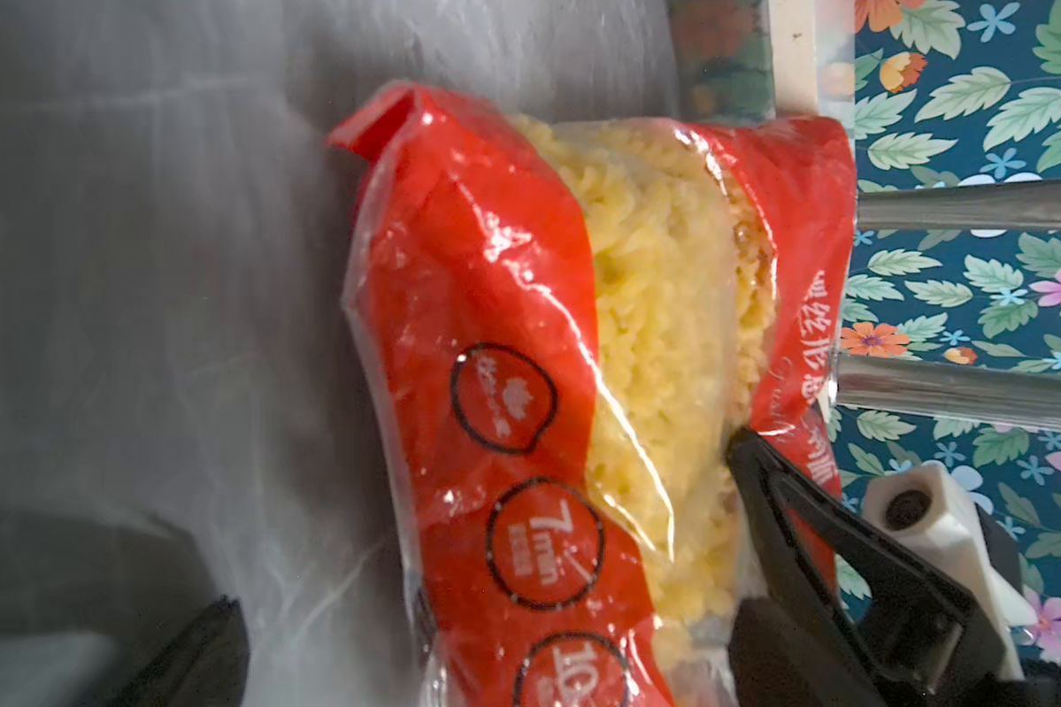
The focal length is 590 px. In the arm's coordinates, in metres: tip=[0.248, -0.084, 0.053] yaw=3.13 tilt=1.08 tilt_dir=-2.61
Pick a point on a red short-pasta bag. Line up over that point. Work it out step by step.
Red short-pasta bag: at (593, 295)
Spot straight below the gripper: (318, 581)
Offset right in the picture ≈ 0.031 m
Offset up in the picture ≈ 0.051 m
Picture right, in the arm's axes = (cos(yaw), sin(yaw)) = (cos(3.13), sin(3.13)) = (-1.000, 0.012)
Picture up, in the arm's axes = (-sin(yaw), cos(yaw)) = (-0.012, -1.000)
Move = offset right × picture right + offset up × picture up = 0.031 × (-1.000, 0.012) + 0.051 × (-0.012, -1.000) = (-0.032, -0.051) m
Target = tip + move = (0.248, -0.084) + (-0.032, -0.051) = (0.216, -0.135) m
Distance to move = √((-0.032)² + (-0.051)²) = 0.060 m
Already lined up (within 0.02 m)? 0.060 ≥ 0.02, so no
